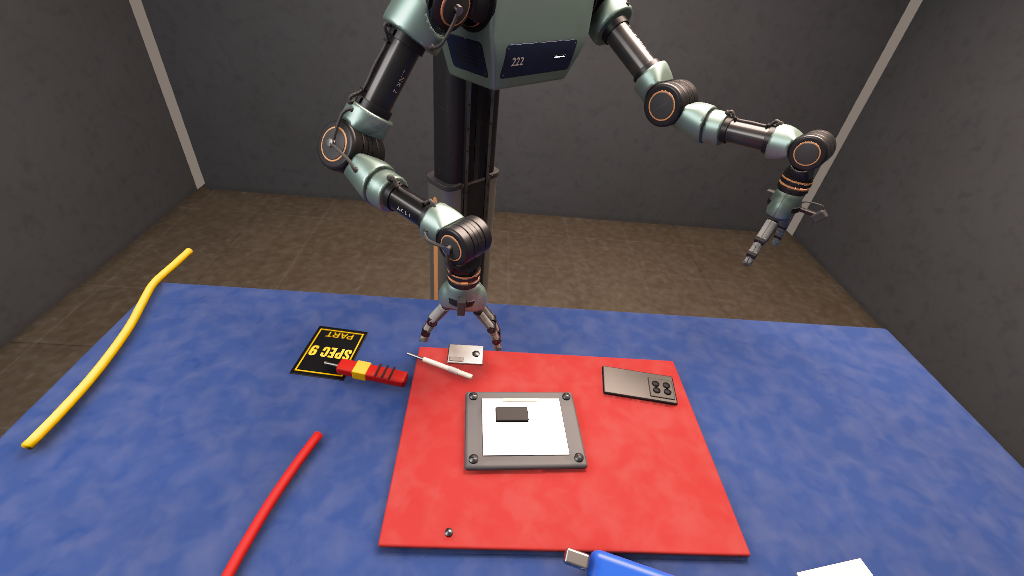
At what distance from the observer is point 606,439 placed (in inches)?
32.16

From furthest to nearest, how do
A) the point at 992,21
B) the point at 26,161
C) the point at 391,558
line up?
the point at 992,21 → the point at 26,161 → the point at 391,558

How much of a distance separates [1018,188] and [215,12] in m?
3.937

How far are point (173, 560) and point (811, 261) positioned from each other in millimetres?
3512

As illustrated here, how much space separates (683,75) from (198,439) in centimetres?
285.7

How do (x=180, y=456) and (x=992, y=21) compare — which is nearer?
(x=180, y=456)

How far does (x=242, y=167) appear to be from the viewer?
2941 mm

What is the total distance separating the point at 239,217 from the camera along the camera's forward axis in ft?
9.138

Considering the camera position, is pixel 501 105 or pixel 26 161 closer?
pixel 26 161

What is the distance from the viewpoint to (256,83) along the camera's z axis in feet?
8.621

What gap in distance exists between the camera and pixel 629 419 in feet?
2.811

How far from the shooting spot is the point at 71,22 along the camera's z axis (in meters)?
2.044

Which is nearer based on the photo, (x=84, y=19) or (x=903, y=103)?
(x=84, y=19)

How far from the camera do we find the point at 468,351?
0.951m

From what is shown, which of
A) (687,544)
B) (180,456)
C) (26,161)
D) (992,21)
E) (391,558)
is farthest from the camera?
(992,21)

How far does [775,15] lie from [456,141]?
2.327m

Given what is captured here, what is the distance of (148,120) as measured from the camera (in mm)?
2540

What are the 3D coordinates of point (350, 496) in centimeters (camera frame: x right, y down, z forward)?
(-25.5, 32.9, 70.5)

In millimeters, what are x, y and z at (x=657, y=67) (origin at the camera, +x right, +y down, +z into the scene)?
(330, -500, 1014)

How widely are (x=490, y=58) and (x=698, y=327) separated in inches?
30.83

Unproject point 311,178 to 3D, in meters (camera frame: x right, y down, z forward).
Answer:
(-1.342, -0.733, 2.994)

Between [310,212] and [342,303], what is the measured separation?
2132 mm

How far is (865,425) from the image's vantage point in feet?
3.008
